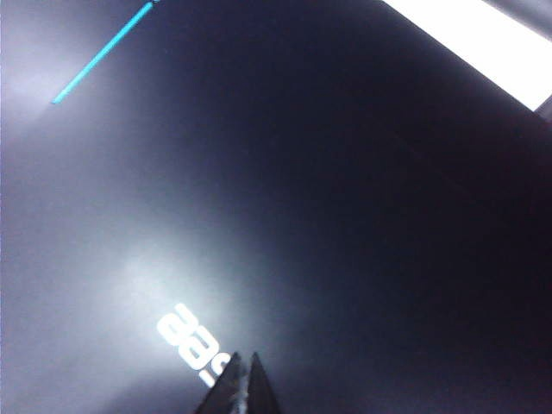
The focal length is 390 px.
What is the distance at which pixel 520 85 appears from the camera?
7.11 inches

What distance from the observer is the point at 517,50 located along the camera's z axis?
0.181 metres

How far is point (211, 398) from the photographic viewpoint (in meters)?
0.079

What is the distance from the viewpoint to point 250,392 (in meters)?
0.080

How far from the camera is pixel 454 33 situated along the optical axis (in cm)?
19.0

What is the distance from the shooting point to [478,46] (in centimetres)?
18.7

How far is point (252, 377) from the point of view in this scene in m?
0.084
